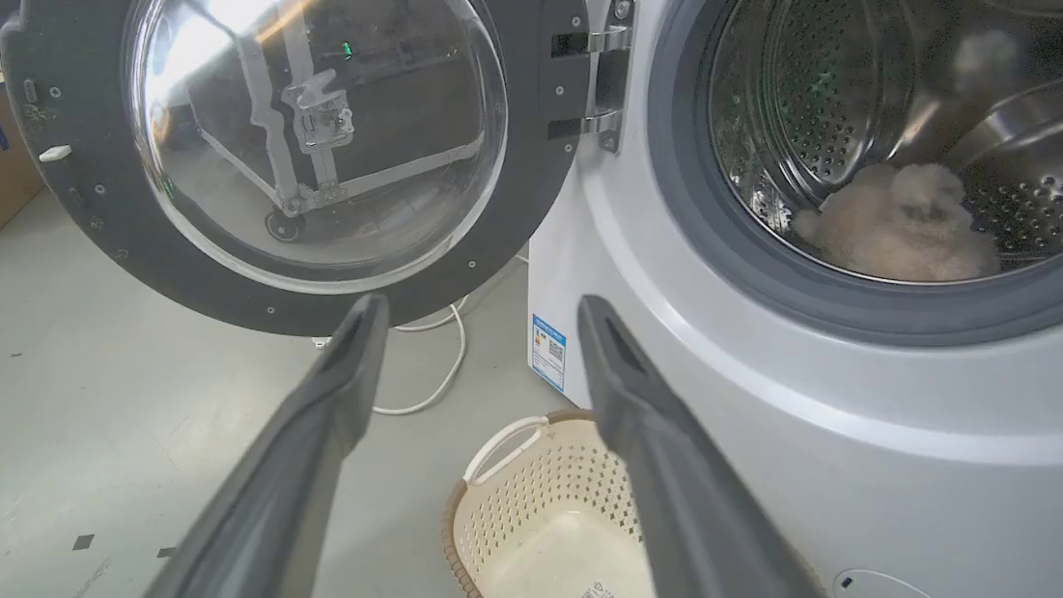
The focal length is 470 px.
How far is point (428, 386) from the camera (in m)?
0.785
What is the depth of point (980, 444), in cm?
30.5
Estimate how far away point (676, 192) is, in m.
0.444
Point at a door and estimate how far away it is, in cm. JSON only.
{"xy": [300, 122], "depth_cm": 33.0}
